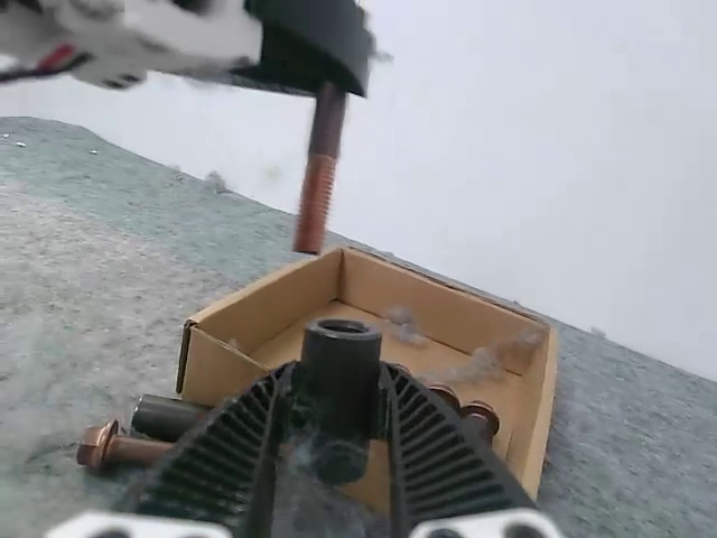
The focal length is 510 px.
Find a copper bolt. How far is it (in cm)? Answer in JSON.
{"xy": [325, 145], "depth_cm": 15.3}
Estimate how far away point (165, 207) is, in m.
0.457
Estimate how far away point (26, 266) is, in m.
0.321
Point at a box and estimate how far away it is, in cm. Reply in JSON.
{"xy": [244, 335], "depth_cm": 27.6}
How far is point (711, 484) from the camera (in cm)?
27.5
